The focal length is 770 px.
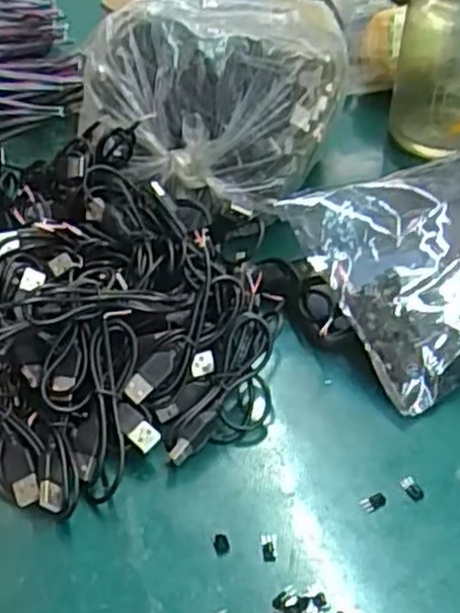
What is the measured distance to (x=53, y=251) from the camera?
45.0cm

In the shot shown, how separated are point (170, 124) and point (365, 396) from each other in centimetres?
19.7

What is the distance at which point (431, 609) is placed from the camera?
1.127ft

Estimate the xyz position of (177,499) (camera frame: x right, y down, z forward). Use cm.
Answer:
(-2.6, 9.7, 38.4)

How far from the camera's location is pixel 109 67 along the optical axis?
1.608ft

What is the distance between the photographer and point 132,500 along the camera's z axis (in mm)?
381

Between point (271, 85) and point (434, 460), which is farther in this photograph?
point (271, 85)

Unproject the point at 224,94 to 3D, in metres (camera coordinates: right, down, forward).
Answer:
(-0.004, -0.125, 0.467)

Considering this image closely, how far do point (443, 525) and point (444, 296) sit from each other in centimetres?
12.5

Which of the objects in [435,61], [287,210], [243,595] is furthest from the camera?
[435,61]

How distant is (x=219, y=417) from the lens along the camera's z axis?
15.98 inches

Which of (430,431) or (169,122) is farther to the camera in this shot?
(169,122)

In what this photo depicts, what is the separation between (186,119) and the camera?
469mm

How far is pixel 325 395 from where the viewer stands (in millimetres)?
436

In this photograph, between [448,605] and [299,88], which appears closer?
[448,605]

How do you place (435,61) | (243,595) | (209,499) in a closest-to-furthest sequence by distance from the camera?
(243,595) < (209,499) < (435,61)

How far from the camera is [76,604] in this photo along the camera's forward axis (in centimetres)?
33.7

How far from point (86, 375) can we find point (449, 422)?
0.19 m

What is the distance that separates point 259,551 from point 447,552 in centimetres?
8.6

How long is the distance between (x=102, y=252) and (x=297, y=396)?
13.8 cm

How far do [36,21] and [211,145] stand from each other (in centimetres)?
26.2

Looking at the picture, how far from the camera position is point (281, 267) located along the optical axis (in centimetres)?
49.1

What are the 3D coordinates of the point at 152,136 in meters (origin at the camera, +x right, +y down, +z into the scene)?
(-0.047, -0.103, 0.473)
